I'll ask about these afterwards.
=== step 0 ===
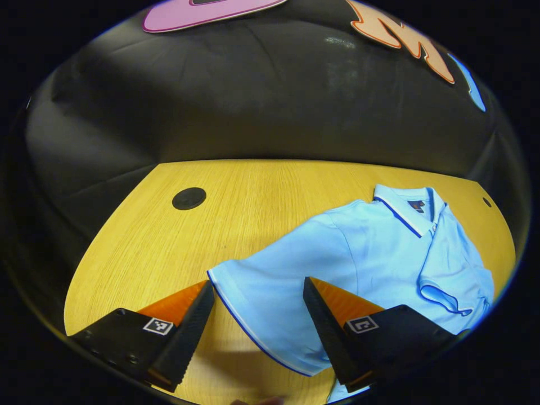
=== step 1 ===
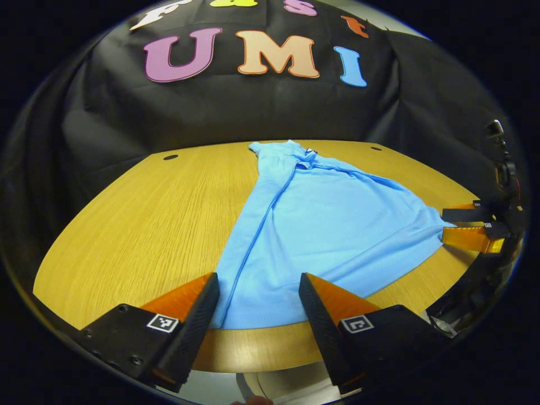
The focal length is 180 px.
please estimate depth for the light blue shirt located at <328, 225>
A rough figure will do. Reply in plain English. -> It's 22 centimeters away.
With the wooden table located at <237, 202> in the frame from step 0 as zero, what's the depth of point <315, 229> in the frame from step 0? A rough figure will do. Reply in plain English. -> -4 centimeters, approximately.
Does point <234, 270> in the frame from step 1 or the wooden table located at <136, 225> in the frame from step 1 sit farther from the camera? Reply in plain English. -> The wooden table located at <136, 225> in the frame from step 1.
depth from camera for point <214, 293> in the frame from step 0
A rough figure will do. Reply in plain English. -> That's 13 centimeters.
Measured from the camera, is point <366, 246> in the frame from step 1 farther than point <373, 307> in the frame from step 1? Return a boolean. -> True
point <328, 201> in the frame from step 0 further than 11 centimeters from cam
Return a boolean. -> True
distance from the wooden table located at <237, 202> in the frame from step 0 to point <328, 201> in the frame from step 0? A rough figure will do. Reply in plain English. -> Close to 12 centimeters.
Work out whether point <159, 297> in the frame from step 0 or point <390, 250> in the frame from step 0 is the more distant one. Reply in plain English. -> Point <390, 250> in the frame from step 0 is further.
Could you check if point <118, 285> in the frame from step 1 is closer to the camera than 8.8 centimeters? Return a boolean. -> False
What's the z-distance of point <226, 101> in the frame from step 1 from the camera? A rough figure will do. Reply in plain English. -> It's 57 centimeters away.
